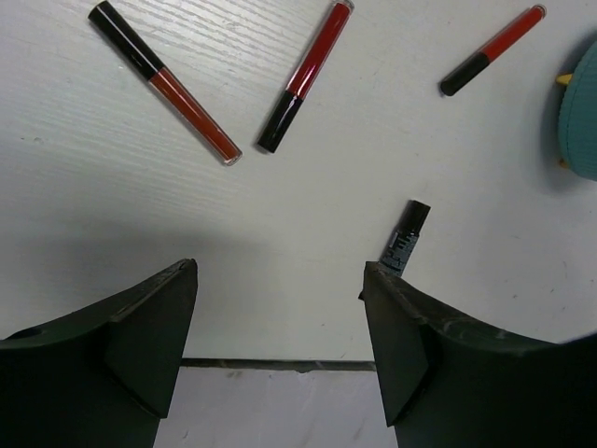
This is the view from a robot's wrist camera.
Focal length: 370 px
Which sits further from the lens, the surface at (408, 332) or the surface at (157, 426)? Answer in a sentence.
The surface at (157, 426) sits farther back.
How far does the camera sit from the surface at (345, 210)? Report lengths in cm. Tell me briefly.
28.5 centimeters from the camera.
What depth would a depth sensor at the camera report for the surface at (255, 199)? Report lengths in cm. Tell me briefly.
Estimated at 25.3 centimeters.
